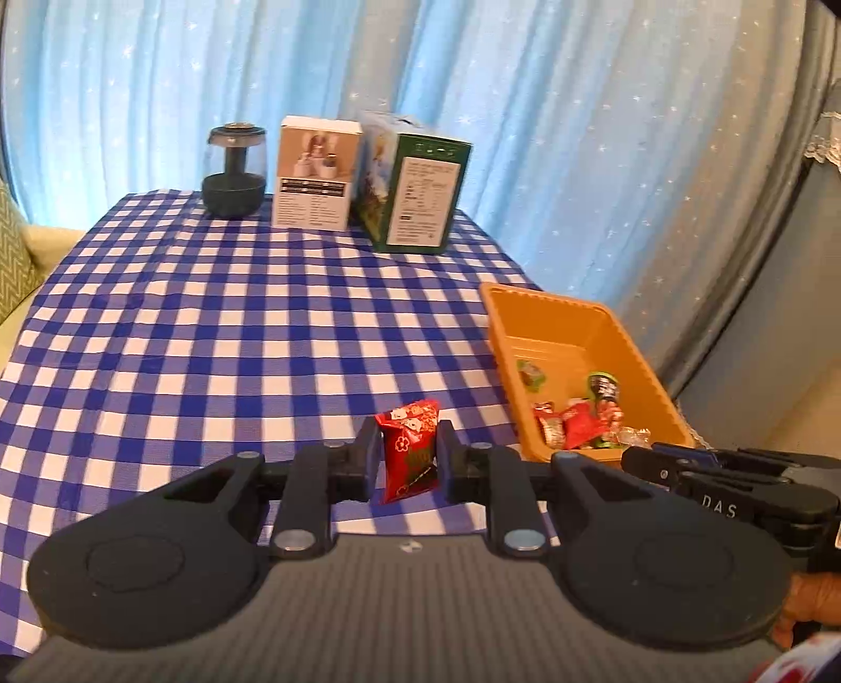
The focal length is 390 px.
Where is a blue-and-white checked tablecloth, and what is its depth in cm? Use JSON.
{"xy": [211, 337], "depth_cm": 40.2}
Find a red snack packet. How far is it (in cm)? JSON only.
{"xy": [409, 451], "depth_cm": 14.0}
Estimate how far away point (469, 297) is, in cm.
58.1
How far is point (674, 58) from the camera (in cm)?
64.0
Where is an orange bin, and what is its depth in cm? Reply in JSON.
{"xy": [605, 321], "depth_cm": 51.6}
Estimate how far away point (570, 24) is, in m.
0.653
